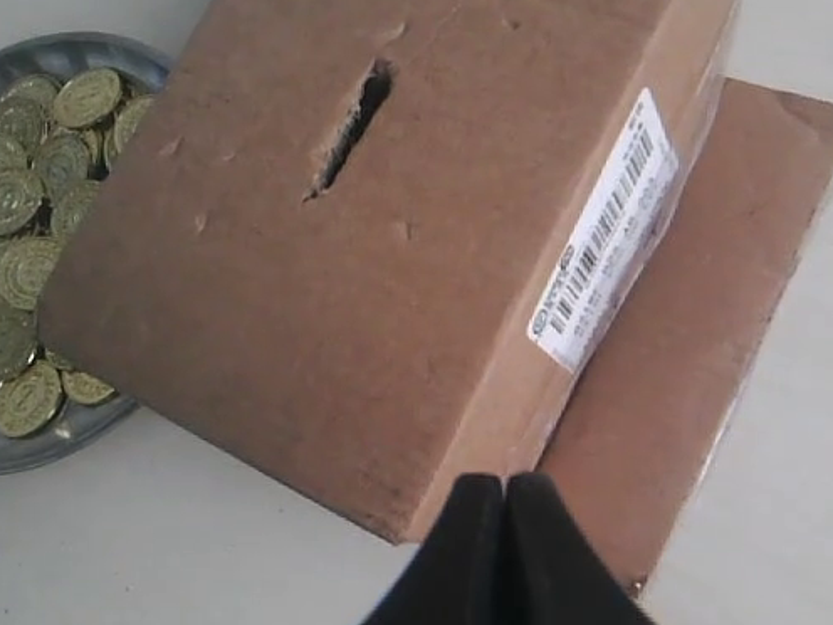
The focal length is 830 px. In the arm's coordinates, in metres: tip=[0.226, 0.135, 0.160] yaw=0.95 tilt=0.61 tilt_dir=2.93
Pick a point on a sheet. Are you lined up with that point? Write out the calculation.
Sheet: at (706, 321)
Going straight down, the gripper lands at: (625, 497)
Error right in the image ≈ 0.030 m
Error up in the image ≈ 0.065 m
Image right, in the arm's axes = (cos(yaw), sin(yaw)) = (cos(0.95), sin(0.95)) = (0.582, 0.813)
Image up, in the arm's axes = (-sin(yaw), cos(yaw)) = (-0.813, 0.582)
Move = error right · image right + error up · image up = 0.030 · (0.582, 0.813) + 0.065 · (-0.813, 0.582) = (-0.035, 0.062) m
Goal = tip + move = (0.226, 0.135) + (-0.035, 0.062) = (0.191, 0.197) m
Distance to move = √((-0.035)² + 0.062²) = 0.071 m
Lined up (within 0.02 m)? 0.071 ≥ 0.02, so no
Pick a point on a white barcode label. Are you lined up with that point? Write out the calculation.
White barcode label: at (603, 229)
Going straight down, the gripper lands at: (625, 497)
Error right in the image ≈ 0.003 m
Error up in the image ≈ 0.078 m
Image right, in the arm's axes = (cos(yaw), sin(yaw)) = (cos(0.95), sin(0.95)) = (0.582, 0.813)
Image up, in the arm's axes = (-sin(yaw), cos(yaw)) = (-0.813, 0.582)
Move = error right · image right + error up · image up = 0.003 · (0.582, 0.813) + 0.078 · (-0.813, 0.582) = (-0.062, 0.048) m
Goal = tip + move = (0.226, 0.135) + (-0.062, 0.048) = (0.164, 0.183) m
Distance to move = √((-0.062)² + 0.048²) = 0.078 m
Lined up (within 0.02 m)? 0.078 ≥ 0.02, so no
